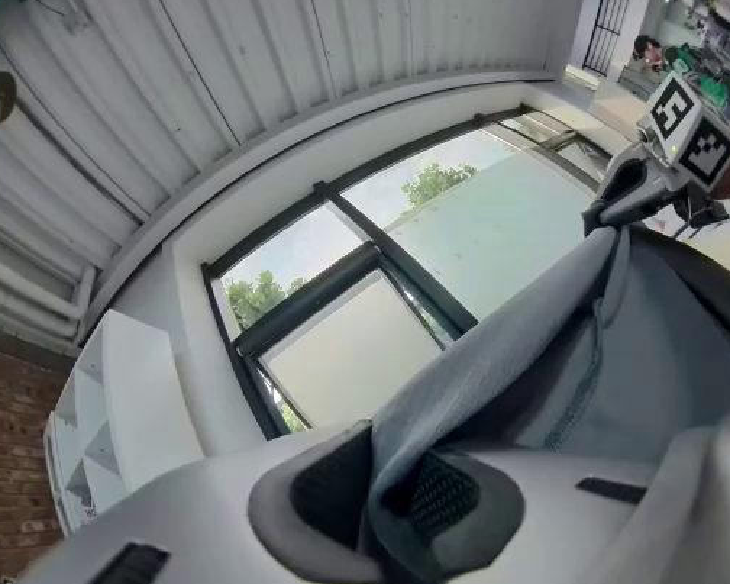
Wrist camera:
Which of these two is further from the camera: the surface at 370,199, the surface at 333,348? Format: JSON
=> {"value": "surface at 370,199"}
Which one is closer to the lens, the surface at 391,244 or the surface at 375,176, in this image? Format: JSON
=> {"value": "surface at 391,244"}
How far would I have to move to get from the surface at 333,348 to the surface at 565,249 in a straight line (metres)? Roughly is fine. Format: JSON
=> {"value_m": 1.43}
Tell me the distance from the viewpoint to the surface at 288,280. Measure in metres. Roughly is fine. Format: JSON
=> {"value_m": 1.21}
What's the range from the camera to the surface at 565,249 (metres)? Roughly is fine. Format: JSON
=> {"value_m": 0.99}
